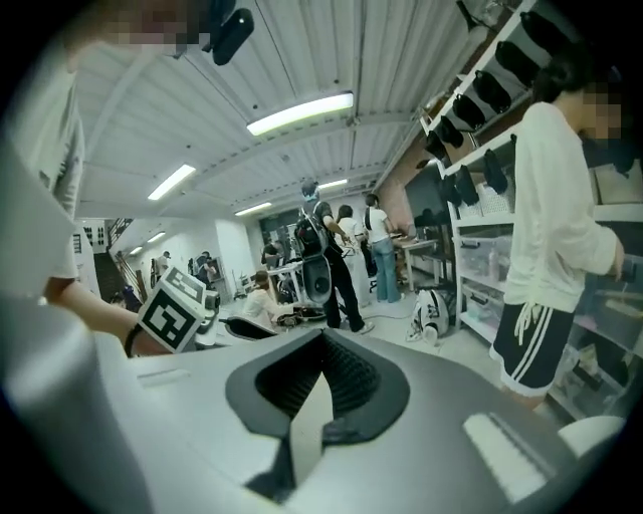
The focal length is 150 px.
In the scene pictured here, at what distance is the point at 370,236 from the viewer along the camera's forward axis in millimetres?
2170

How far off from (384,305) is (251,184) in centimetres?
402.8

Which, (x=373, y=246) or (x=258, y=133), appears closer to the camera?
(x=258, y=133)

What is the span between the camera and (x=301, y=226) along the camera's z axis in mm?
1441

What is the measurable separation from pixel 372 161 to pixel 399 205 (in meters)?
1.39

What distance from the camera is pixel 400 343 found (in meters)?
1.25

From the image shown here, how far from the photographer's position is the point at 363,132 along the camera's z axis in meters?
2.30

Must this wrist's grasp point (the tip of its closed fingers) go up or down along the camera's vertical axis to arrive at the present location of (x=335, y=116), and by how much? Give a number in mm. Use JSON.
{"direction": "up", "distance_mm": 2145}

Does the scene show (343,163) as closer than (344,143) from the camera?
No

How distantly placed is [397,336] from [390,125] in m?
3.29

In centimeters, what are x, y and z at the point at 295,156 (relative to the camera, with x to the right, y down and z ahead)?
(-56.3, -203.1, 279.8)

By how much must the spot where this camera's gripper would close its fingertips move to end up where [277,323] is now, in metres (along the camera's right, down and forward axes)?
(-0.640, 0.936, 1.909)

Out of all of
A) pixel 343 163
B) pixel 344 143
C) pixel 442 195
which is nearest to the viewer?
pixel 442 195

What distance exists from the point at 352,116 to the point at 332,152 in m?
1.40

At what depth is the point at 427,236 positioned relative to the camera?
2328mm

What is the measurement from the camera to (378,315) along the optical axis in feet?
6.20

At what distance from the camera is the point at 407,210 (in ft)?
10.15

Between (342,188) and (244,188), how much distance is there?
2.78 metres

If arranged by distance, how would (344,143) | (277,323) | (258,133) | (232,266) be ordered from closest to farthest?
(258,133)
(277,323)
(344,143)
(232,266)

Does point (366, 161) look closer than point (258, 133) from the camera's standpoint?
No

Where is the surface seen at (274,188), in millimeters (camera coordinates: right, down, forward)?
(-1446, -1983, 4229)

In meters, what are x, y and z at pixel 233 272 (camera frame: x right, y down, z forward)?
(-2.703, 0.546, 4.197)

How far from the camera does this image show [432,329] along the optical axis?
108.4 cm

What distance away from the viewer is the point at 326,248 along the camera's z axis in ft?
4.74

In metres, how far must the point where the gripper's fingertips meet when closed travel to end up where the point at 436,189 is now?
2.04

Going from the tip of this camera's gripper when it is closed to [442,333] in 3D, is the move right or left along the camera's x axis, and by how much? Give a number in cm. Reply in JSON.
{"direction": "right", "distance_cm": 110.2}

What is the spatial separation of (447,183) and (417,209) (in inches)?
47.23
